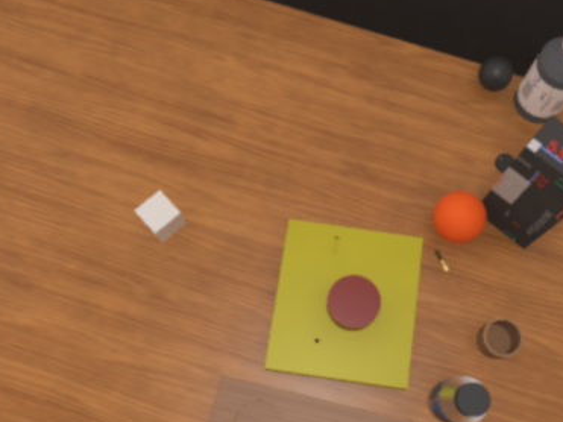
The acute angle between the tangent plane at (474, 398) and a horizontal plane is 0 deg.
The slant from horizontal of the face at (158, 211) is 0 deg.
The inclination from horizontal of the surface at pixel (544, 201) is 90 deg.
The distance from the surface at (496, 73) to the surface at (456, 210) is 18.4 cm.
